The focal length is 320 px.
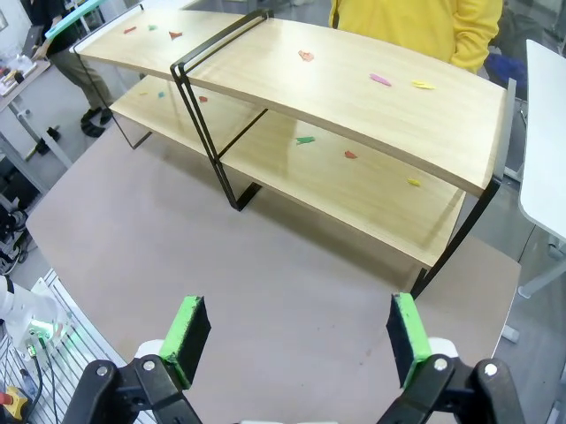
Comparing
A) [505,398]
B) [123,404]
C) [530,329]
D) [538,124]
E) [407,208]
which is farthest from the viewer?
[530,329]

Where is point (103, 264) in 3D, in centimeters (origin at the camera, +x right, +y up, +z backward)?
(-37.0, -9.1, -61.5)

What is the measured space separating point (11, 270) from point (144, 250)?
5.227 feet

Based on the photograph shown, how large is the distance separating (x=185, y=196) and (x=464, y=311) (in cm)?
59.3

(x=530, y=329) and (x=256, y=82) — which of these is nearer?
(x=256, y=82)

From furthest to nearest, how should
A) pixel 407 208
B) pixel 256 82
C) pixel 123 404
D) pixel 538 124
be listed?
pixel 538 124, pixel 407 208, pixel 256 82, pixel 123 404

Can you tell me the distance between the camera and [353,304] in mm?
523

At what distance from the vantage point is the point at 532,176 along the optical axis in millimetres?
593

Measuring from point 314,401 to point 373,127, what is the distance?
0.417 m

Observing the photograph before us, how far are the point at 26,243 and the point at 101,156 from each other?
130.7 centimetres

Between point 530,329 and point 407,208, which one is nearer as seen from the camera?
point 407,208

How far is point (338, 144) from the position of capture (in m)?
0.498

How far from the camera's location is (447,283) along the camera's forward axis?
51.1 cm

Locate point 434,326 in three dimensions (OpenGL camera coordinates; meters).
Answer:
(0.263, -0.176, -0.479)

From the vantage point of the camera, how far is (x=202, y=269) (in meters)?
0.580

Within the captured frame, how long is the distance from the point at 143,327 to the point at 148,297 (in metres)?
0.059

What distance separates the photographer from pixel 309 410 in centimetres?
45.3

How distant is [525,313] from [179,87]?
5.068ft

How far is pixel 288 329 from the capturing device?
51.5 cm

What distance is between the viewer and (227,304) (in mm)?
543

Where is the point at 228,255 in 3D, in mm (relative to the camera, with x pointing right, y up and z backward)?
(-91, -63, -588)

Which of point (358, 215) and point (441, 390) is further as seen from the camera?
point (358, 215)

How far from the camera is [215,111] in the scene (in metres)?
0.589
